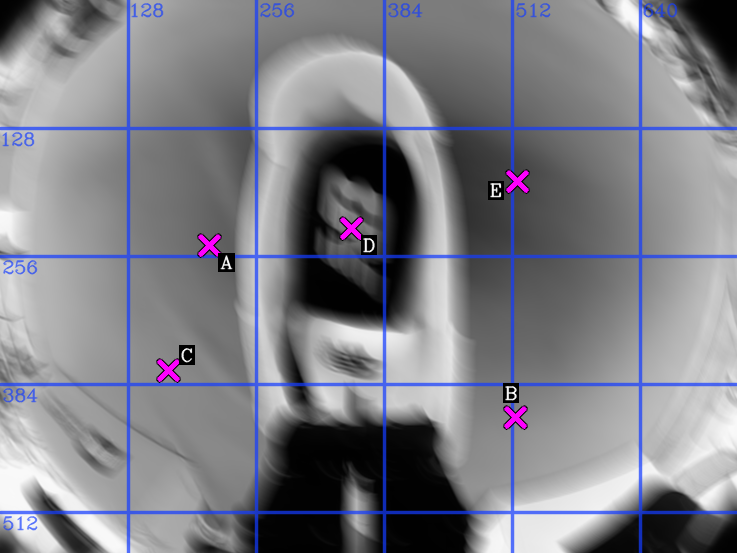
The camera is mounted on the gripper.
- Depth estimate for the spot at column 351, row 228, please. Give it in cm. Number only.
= 13.1
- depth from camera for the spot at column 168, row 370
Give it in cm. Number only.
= 20.1
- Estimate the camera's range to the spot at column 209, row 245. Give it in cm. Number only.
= 17.6
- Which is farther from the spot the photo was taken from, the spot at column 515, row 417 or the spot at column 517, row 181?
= spot at column 515, row 417
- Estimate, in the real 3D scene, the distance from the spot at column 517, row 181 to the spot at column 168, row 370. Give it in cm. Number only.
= 34.2
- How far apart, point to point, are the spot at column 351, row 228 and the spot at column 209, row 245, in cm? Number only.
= 11.8
